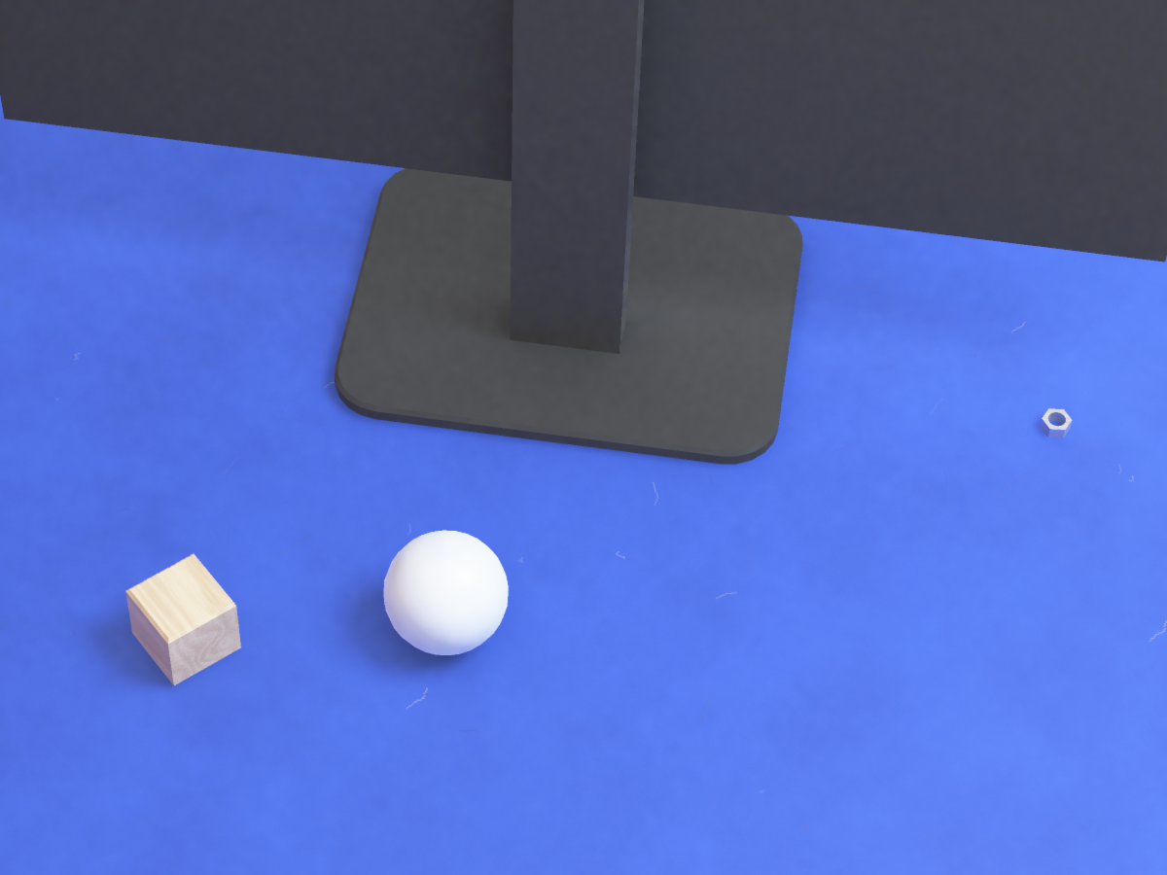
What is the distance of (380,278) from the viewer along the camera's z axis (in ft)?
4.921

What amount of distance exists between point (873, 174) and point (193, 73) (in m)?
0.323

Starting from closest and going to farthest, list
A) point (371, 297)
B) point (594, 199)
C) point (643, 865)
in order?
point (643, 865)
point (594, 199)
point (371, 297)

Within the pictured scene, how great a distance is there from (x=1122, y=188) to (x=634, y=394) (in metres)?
0.257

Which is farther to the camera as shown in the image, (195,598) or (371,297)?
(371,297)

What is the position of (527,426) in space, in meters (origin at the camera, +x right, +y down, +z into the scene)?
(-0.027, -0.005, 1.442)

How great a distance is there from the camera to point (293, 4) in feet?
4.454

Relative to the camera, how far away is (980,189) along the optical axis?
1385 mm

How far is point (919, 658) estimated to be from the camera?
4.508 ft

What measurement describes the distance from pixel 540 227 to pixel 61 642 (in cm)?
29.6

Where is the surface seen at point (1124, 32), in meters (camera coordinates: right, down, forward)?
(0.236, -0.177, 1.298)

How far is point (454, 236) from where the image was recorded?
151.9 centimetres

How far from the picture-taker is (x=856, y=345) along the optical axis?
1493 mm

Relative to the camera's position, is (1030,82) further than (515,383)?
No

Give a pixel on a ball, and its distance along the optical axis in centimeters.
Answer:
(445,592), 132.7 centimeters

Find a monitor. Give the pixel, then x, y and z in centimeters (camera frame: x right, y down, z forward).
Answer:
(614, 129), at (1.4, -14.0, 135.2)

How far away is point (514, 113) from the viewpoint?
1354 mm

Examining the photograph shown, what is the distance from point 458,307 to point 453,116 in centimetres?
12.5

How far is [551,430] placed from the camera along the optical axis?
1.442 metres
